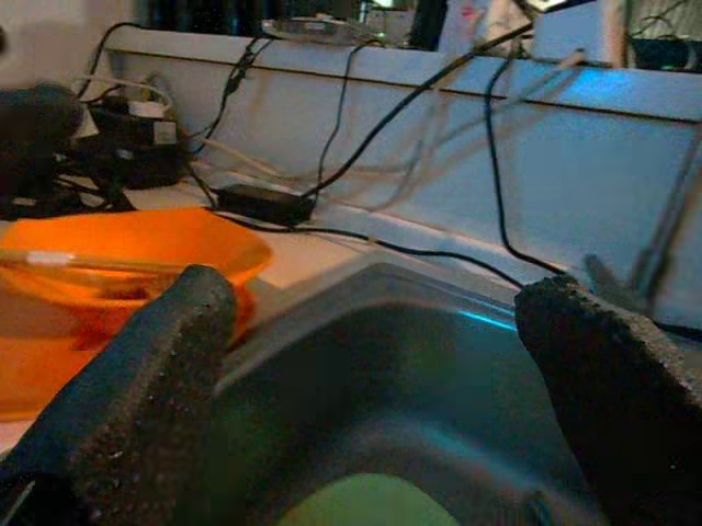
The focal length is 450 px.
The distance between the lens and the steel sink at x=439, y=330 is 461mm.
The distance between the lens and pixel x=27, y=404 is 254mm.
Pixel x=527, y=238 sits 480mm from the camera.
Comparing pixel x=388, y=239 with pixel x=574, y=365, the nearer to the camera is pixel x=574, y=365.
